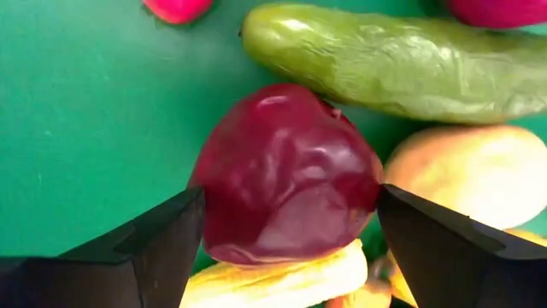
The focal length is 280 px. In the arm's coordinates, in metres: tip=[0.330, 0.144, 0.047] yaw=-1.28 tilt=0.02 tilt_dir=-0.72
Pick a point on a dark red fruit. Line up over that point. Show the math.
Dark red fruit: at (286, 188)
Going straight down, the gripper lands at: (298, 200)
Gap right in the image ≈ -0.006 m
Gap up in the image ≈ 0.014 m
Image right, in the arm's axes = (cos(yaw), sin(yaw)) = (cos(-1.28), sin(-1.28)) = (0.287, -0.958)
Image up, in the arm's axes = (-sin(yaw), cos(yaw)) = (0.958, 0.287)
Move = gap right × image right + gap up × image up = -0.006 × (0.287, -0.958) + 0.014 × (0.958, 0.287) = (0.012, 0.010) m
Goal = tip + move = (0.330, 0.144) + (0.012, 0.010) = (0.342, 0.154) m
Distance to move = √(0.012² + 0.010²) = 0.016 m
Lined up to begin with (within 0.02 m)? 0.016 < 0.02, so yes
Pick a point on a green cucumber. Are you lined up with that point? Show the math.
Green cucumber: at (393, 64)
Going straight down, the gripper lands at: (298, 200)
Gap right in the image ≈ 0.038 m
Gap up in the image ≈ 0.050 m
Image right, in the arm's axes = (cos(yaw), sin(yaw)) = (cos(-1.28), sin(-1.28)) = (0.287, -0.958)
Image up, in the arm's axes = (-sin(yaw), cos(yaw)) = (0.958, 0.287)
Move = gap right × image right + gap up × image up = 0.038 × (0.287, -0.958) + 0.050 × (0.958, 0.287) = (0.059, -0.022) m
Goal = tip + move = (0.330, 0.144) + (0.059, -0.022) = (0.389, 0.122) m
Distance to move = √(0.059² + (-0.022)²) = 0.063 m
Lined up (within 0.02 m)? 0.063 ≥ 0.02, so no
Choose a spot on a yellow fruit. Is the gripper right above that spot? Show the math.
Yellow fruit: at (273, 278)
Going straight down, the gripper lands at: (298, 200)
Gap right in the image ≈ -0.009 m
Gap up in the image ≈ -0.062 m
Image right, in the arm's axes = (cos(yaw), sin(yaw)) = (cos(-1.28), sin(-1.28)) = (0.287, -0.958)
Image up, in the arm's axes = (-sin(yaw), cos(yaw)) = (0.958, 0.287)
Move = gap right × image right + gap up × image up = -0.009 × (0.287, -0.958) + (-0.062) × (0.958, 0.287) = (-0.062, -0.009) m
Goal = tip + move = (0.330, 0.144) + (-0.062, -0.009) = (0.268, 0.135) m
Distance to move = √((-0.062)² + (-0.009)²) = 0.063 m
Lined up (within 0.02 m)? 0.063 ≥ 0.02, so no
